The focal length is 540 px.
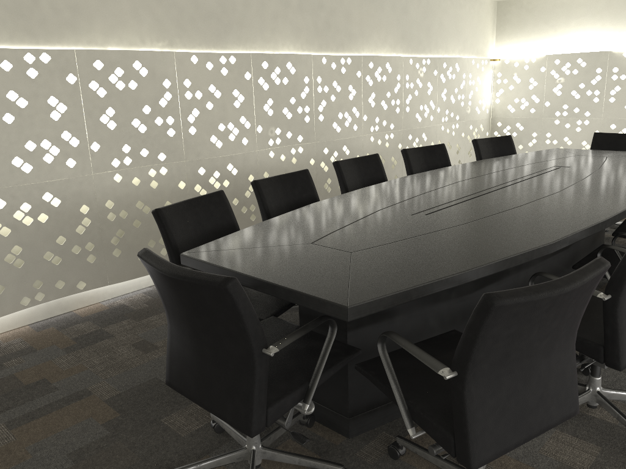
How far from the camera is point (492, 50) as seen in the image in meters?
6.19

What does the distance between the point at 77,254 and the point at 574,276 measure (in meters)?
2.59

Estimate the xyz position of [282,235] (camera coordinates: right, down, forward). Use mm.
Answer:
(-113, 3, 1991)

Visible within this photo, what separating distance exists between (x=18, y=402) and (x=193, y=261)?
1.07 metres

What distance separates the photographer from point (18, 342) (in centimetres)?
271

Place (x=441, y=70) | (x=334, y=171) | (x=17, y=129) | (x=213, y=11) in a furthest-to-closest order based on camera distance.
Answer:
(x=441, y=70)
(x=334, y=171)
(x=213, y=11)
(x=17, y=129)

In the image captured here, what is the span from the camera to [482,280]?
6.91ft

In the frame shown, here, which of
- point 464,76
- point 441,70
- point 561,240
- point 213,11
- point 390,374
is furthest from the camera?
point 464,76

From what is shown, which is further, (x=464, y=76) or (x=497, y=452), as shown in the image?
(x=464, y=76)

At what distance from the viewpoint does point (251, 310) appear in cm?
132

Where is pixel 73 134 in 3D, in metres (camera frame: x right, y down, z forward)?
(-1.27, -0.53, 2.87)

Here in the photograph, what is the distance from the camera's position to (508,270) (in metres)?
2.22

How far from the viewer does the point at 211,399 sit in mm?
1492

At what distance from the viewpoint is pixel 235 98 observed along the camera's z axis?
11.8 feet

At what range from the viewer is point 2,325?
2.82m

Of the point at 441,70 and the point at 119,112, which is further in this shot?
the point at 441,70

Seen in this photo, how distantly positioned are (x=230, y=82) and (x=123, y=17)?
30.4 inches

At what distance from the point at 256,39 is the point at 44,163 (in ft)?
5.53

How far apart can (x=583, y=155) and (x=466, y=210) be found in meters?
1.93

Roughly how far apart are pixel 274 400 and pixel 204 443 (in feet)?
1.90

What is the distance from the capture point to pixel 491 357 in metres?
1.21

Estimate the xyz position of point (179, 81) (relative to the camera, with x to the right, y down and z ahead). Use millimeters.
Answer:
(-807, -926, 3277)

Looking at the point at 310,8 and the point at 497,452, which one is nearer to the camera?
the point at 497,452
